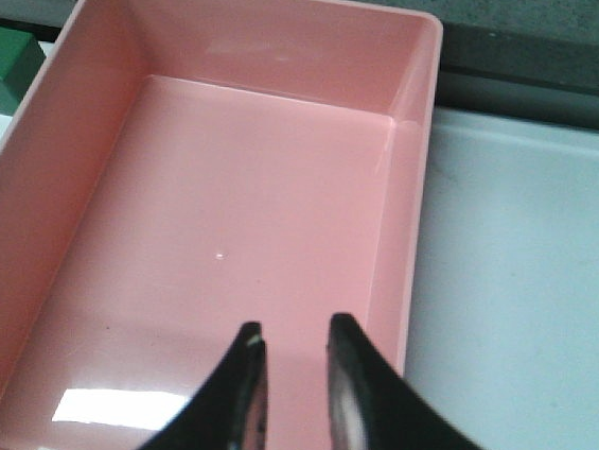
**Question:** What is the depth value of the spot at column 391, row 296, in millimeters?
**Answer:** Maybe 295 millimeters.

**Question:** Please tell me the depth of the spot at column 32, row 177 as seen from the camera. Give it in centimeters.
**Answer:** Maybe 31.9 centimeters.

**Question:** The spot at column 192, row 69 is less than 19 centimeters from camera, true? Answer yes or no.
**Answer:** no

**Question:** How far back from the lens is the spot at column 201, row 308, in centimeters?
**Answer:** It's roughly 35.4 centimeters from the lens.

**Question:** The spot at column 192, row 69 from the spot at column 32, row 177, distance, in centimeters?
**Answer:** They're about 16.3 centimeters apart.

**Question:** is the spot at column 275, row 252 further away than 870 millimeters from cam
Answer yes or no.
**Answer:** no

